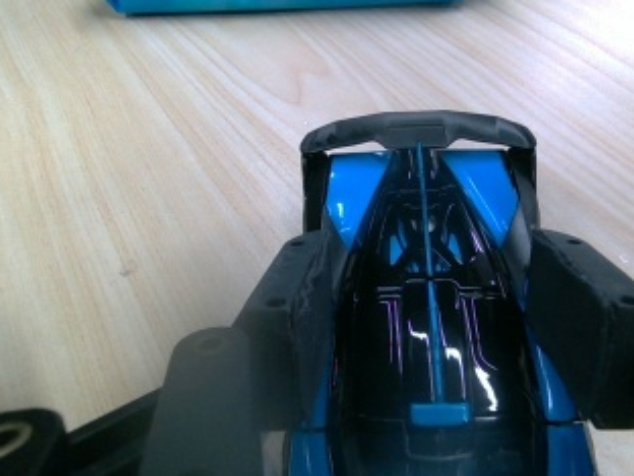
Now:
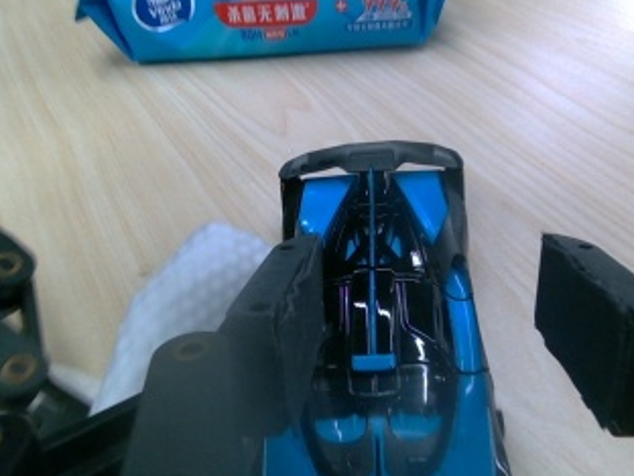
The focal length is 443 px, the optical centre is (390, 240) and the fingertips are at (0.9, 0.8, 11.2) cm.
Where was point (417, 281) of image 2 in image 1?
[487, 297]
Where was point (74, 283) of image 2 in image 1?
[38, 282]
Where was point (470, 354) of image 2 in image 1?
[559, 399]
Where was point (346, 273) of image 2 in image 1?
[393, 283]
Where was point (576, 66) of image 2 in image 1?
out of view
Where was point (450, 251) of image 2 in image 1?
[523, 256]
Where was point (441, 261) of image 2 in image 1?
[514, 270]
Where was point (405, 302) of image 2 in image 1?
[475, 325]
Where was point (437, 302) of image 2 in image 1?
[515, 326]
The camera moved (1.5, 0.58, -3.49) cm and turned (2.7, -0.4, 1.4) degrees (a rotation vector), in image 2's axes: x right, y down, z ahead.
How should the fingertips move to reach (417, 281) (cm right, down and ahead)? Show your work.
In image 1: (487, 297)
Lens distortion: small
Corrected for the turn = (487, 297) rotated by (-2.7, 0.4, -1.4) degrees = (493, 316)
Parallax in x = 493 − 417 = 76 px
Pixels from centre = 493 − 390 = 103 px
Depth = (focal length × move right − pixels from centre × move ahead) ÷ parallax = (443 × 1.5 − 103 × (-3.49)) ÷ 76 = (664.5 − (-359.47)) ÷ 76 = 1023.97 ÷ 76 = 13.5 cm
Right of the camera = (x − centre x) × depth ÷ focal length = (417 − 390) × 13.5 ÷ 443 = 0.8 cm
Down from the camera = (y − centre y) × depth ÷ focal length = (281 − 240) × 13.5 ÷ 443 = 1.2 cm
From the fingertips = (right, down, depth) − fingertips = (0.8, 1.2, 13.5) − (0.9, 0.8, 11.2) = (-0.1, 0.4, 2.3) cm
Between the fingers? no
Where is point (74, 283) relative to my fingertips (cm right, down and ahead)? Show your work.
In image 1: (38, 282)
Lens distortion: small
Corrected for the turn = (38, 282) rotated by (-2.7, 0.4, -1.4) degrees = (42, 311)
Parallax in x = 42 − 74 = -32 px
Pixels from centre = 42 − 390 = -348 px
Depth = (focal length × move right − pixels from centre × move ahead) ÷ parallax = (443 × 1.5 − (-348) × (-3.49)) ÷ (-32) = (664.5 − 1214.52) ÷ (-32) = -550.02 ÷ (-32) = 17.2 cm
Right of the camera ≈ -12.5 cm
Down from the camera ≈ 1.7 cm
From the fingertips = (right, down, depth) − fingertips = (-12.5, 1.7, 17.2) − (0.9, 0.8, 11.2) = (-13.4, 0.9, 6.0) cm
Between the fingers? no
